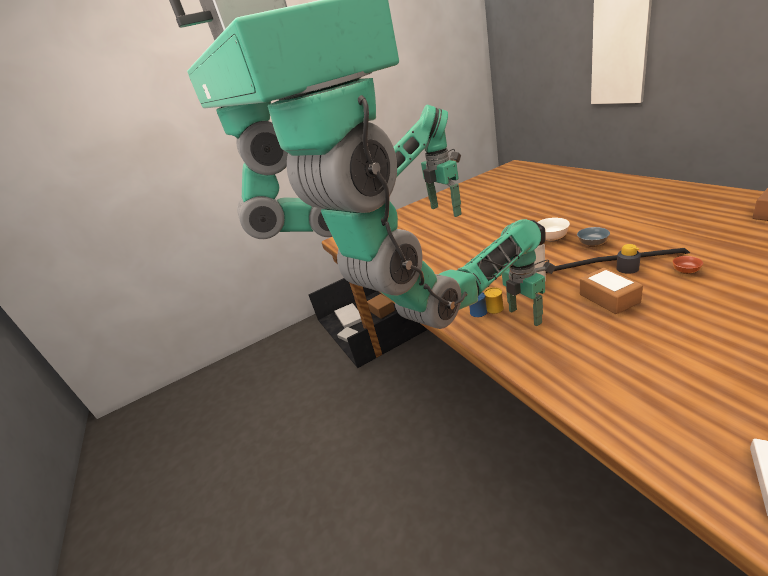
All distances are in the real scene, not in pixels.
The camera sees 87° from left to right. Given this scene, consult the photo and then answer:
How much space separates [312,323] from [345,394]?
795 mm

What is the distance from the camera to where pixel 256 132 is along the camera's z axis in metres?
0.880

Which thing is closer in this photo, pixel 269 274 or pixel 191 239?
pixel 191 239

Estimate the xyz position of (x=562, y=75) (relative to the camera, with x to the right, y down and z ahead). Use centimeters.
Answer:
(107.4, -127.9, 241.8)

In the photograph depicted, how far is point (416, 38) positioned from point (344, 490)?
2.597 m

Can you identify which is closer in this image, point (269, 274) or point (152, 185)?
point (152, 185)

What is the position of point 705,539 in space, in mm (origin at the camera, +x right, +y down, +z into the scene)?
(508, 398, 635)

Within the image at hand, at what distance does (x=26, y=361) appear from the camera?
2.122m

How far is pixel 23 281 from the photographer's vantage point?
202.4 centimetres

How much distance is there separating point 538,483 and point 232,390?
171.1 centimetres

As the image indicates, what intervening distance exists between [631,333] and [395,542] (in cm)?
107.0

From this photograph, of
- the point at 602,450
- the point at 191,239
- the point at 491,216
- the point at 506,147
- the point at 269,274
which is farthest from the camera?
the point at 506,147

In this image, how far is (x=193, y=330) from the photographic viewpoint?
8.265ft

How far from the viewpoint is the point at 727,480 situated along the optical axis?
26.30 inches

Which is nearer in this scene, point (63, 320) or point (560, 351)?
point (560, 351)

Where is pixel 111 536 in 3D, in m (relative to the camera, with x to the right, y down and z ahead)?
(-1.163, 1.061, 1.715)

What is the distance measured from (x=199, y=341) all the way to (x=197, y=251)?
0.594 m

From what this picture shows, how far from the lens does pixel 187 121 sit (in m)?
2.118

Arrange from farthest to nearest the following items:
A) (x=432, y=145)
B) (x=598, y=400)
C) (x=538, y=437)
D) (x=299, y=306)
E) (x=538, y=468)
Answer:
(x=299, y=306) > (x=538, y=437) > (x=538, y=468) > (x=432, y=145) > (x=598, y=400)

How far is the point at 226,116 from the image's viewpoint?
858 millimetres

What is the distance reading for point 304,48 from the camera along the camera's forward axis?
0.438m

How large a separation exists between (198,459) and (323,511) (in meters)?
0.772

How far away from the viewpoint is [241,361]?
2.597 metres
